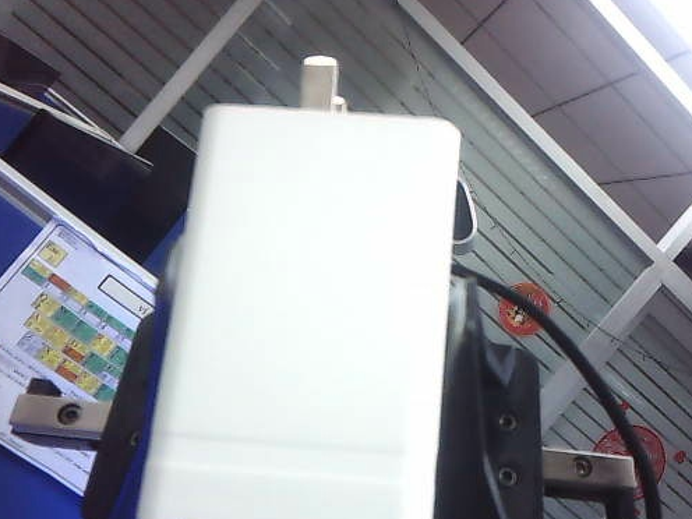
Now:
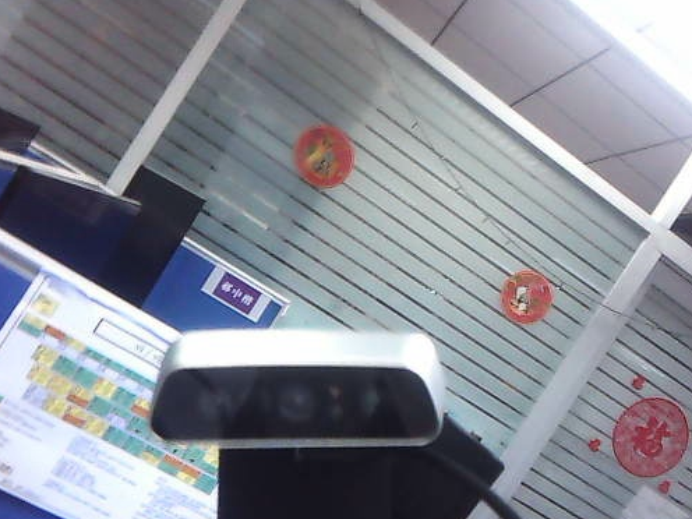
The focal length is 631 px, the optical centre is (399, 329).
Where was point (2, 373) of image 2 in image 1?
[0, 316]
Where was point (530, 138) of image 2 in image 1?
[549, 152]
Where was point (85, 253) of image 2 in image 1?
[91, 206]
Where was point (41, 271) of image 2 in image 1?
[53, 218]
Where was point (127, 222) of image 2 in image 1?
[137, 181]
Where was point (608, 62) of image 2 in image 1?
[634, 87]
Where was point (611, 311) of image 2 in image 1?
[605, 334]
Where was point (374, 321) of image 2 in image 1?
hidden
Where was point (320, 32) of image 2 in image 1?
[353, 17]
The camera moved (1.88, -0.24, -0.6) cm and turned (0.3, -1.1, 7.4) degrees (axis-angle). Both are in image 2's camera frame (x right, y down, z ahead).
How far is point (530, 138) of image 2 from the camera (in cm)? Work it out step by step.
Same point in image 1: (549, 152)
Lens distortion: small
With the camera's turn undone = (549, 152) rotated by (-0.3, 1.1, -7.4) degrees = (538, 136)
Parallax in x = 538 − 530 = 8 px, too small to triangulate
Depth by eye ≈ 190.3 cm
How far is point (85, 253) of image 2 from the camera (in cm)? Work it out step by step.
Same point in image 1: (91, 206)
Lens distortion: small
With the camera's turn undone = (91, 206) rotated by (-0.3, 1.1, -7.4) degrees = (93, 250)
Parallax in x = 93 − 85 = 8 px, too small to triangulate
Depth by eye ≈ 125.3 cm
